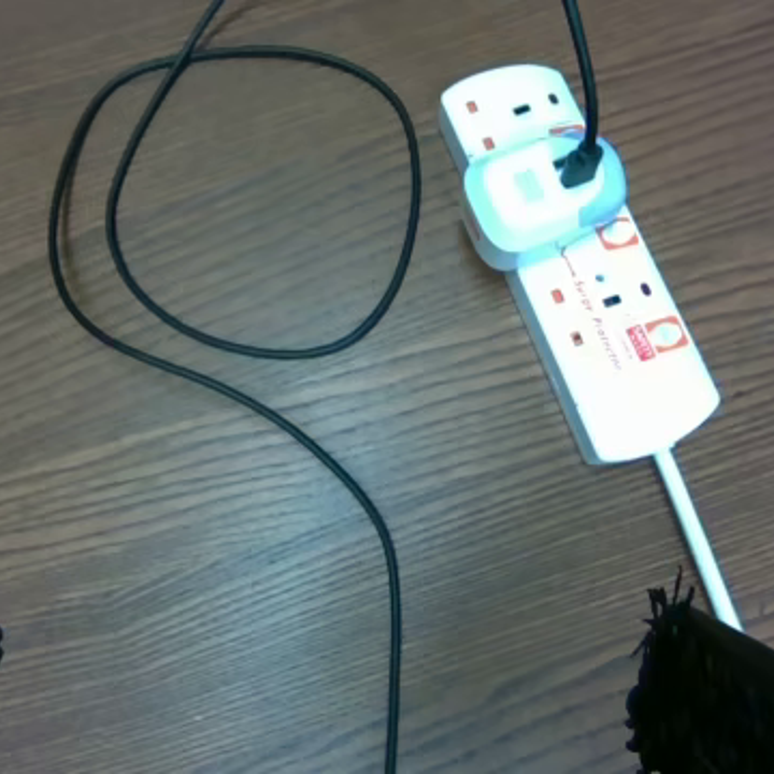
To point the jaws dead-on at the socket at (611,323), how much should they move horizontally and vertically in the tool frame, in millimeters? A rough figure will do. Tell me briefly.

You'd move 137 millimetres right and 38 millimetres down.

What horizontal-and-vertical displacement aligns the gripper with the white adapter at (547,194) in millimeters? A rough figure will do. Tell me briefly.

Move the gripper 101 millimetres right and 20 millimetres up.

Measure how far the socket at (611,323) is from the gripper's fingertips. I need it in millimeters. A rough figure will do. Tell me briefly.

I estimate 276 millimetres.

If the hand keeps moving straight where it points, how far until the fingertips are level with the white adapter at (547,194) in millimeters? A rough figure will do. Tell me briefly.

242 millimetres more.

